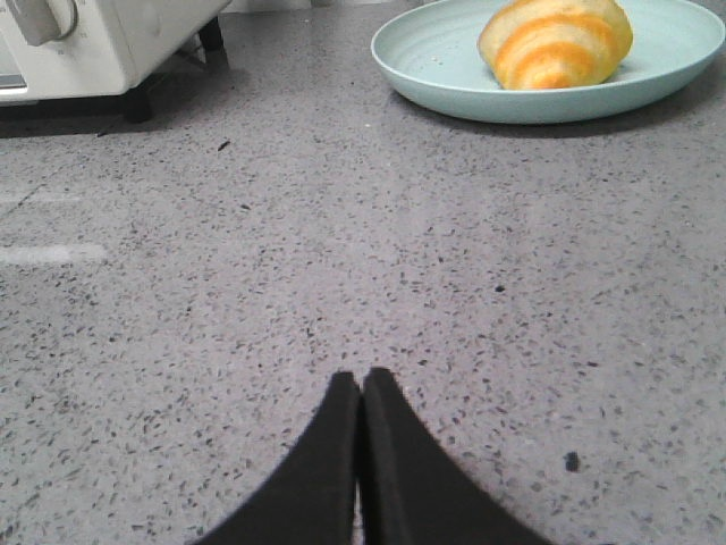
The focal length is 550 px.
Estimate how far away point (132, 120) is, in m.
0.359
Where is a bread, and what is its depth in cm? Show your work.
Pixel: (556, 39)
Endpoints: (478, 45), (631, 45)
Apparent size = 631 − 478 = 153 px
True size ≈ 8.5 cm
Distance from the camera = focal length × true size / apparent size = 550 × 8.5 / 153 = 30.6 cm
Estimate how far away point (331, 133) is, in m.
0.320
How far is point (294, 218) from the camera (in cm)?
25.3
